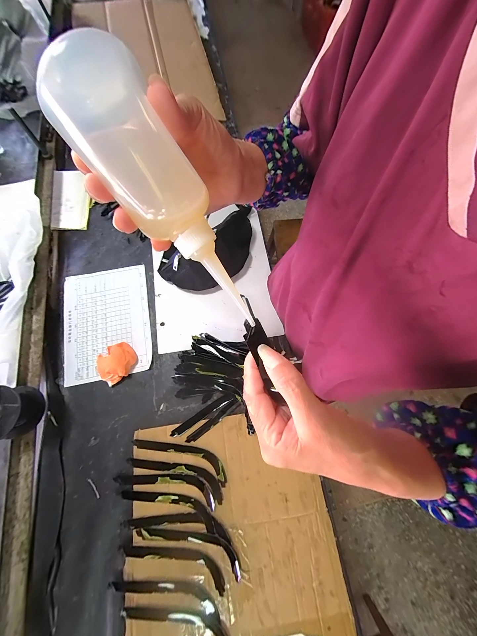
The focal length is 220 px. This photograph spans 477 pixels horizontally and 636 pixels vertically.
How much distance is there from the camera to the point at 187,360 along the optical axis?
1.663ft

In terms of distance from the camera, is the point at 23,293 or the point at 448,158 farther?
the point at 23,293

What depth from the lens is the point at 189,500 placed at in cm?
45.3

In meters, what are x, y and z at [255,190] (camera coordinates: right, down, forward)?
(0.018, -0.141, 0.241)

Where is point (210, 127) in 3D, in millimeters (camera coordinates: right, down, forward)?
(-21, -144, 165)

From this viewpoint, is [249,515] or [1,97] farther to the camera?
[1,97]

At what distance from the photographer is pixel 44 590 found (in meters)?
0.40

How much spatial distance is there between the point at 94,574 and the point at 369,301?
688mm

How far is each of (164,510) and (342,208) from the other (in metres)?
0.61

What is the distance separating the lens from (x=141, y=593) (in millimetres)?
409

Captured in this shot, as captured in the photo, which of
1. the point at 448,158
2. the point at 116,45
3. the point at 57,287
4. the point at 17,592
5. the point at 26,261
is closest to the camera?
the point at 116,45

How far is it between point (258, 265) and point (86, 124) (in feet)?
1.64

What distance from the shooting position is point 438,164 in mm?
156

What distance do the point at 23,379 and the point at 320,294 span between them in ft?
2.03

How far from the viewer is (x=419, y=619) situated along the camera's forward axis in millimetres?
1062

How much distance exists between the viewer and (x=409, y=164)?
166mm

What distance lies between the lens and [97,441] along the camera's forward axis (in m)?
0.49

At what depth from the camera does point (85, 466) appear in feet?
1.56

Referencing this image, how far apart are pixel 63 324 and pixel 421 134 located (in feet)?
2.38

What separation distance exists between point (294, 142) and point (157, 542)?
28.38 inches

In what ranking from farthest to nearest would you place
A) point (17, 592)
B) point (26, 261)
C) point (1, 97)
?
point (1, 97), point (26, 261), point (17, 592)

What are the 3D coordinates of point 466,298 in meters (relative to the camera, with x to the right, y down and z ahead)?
(0.175, -0.015, 0.168)
